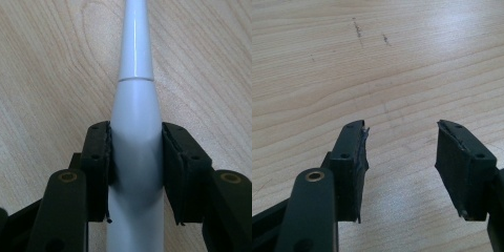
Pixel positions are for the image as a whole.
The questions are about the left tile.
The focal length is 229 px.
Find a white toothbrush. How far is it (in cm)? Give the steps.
Pixel: (135, 130)
Endpoints: (111, 126), (161, 126)
Size in the image = 161 - 111 = 50 px
True size ≈ 2.0 cm
Depth = focal length * true size / size in the image = 229 * 2.0 / 50 = 9.2 cm
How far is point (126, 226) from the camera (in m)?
0.086
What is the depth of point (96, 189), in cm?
7.6
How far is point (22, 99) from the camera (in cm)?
11.8
